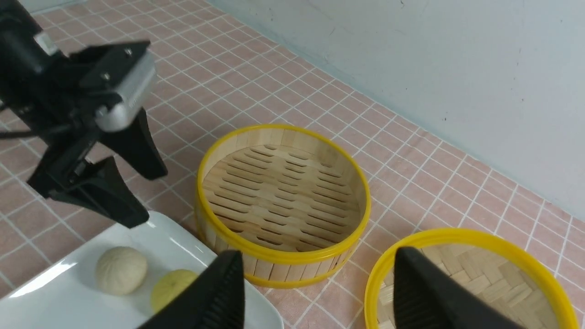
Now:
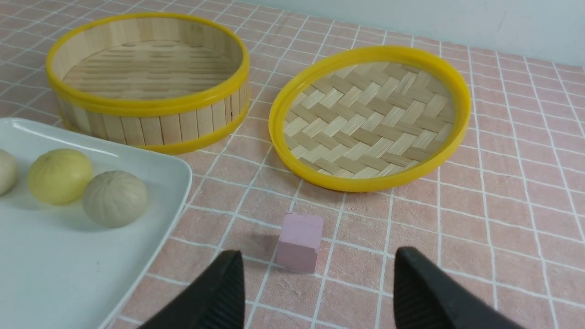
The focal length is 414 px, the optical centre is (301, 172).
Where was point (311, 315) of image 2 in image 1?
out of view
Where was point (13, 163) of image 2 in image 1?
[146, 264]
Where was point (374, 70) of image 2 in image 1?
[489, 262]
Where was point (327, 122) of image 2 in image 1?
hidden
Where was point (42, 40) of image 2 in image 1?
[200, 110]
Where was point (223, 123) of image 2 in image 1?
[325, 270]
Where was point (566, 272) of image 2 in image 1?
out of view
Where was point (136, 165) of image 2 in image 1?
hidden
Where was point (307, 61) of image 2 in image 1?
[425, 204]
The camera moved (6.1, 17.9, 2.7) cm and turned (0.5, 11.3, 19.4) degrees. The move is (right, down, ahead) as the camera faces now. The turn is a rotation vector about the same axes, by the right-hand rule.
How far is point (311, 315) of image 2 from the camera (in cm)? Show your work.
In image 1: out of view, so can't triangulate
Estimated depth: about 32.8 cm
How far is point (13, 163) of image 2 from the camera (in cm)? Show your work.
In image 1: (146, 264)
Lens distortion: small
Corrected for the turn = (146, 264) rotated by (-0.5, -11.3, -19.4) degrees = (91, 342)
Shift in y = 342 - 163 = 179 px
Pixels from centre = 342 - 172 = 170 px
Depth = (focal length * move down - pixels from centre * move ahead) / shift = (414 * 17.9 - 170 * 2.7) / 179 = (7410.6 - 459) / 179 = 6951.6 / 179 = 38.8 cm
